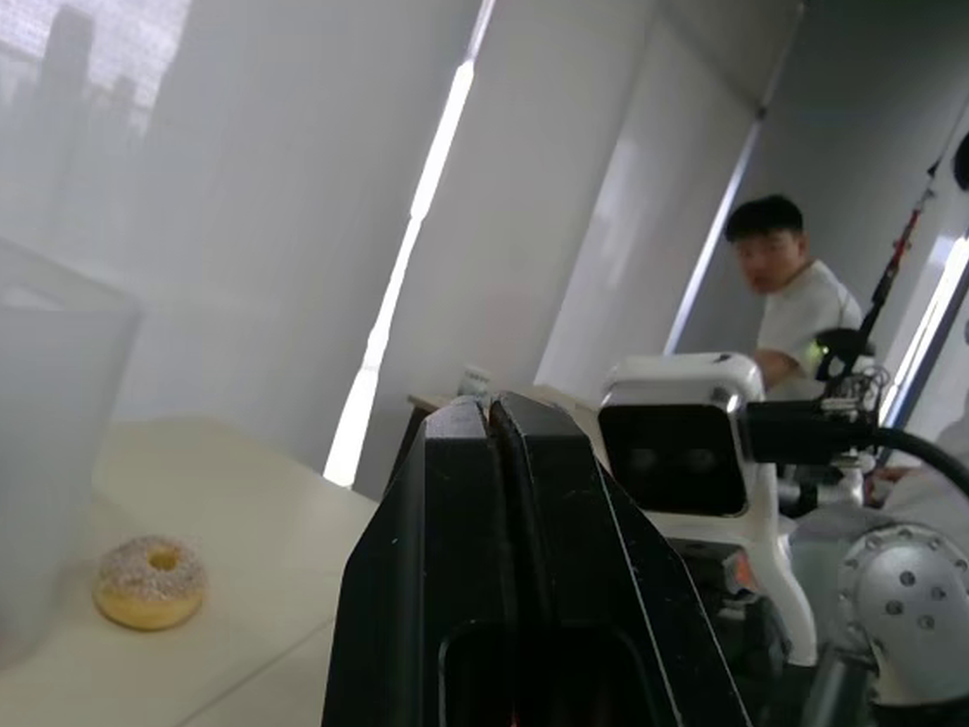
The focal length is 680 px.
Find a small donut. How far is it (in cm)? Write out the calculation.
Pixel: (147, 582)
Opposite edges: (94, 583), (206, 583)
Size in pixels = 206 - 94 = 112 px
True size: about 7.6 cm
Distance from the camera = focal length * true size / size in pixels = 680 * 7.6 / 112 = 46.1 cm
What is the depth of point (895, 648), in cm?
26.9
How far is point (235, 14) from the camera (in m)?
0.896
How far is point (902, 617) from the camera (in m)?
0.267
